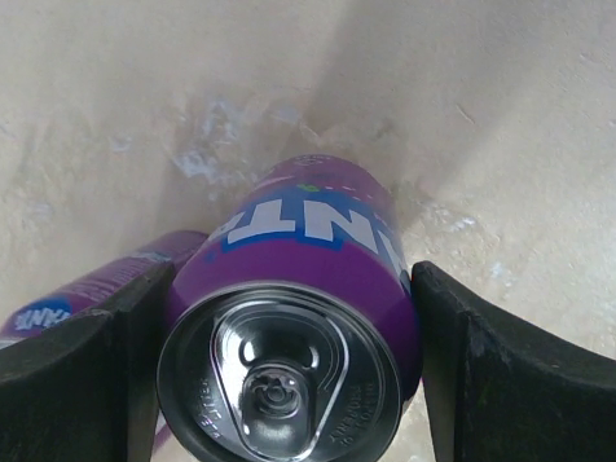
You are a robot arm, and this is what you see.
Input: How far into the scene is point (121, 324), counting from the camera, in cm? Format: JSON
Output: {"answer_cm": 10.2}
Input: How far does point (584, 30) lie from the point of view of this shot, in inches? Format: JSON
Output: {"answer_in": 7.4}
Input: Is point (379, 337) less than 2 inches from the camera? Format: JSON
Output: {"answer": false}
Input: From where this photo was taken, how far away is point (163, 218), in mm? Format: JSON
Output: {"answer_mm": 262}
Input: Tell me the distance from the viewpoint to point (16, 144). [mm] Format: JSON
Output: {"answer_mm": 277}
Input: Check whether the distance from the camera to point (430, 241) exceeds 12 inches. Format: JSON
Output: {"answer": false}
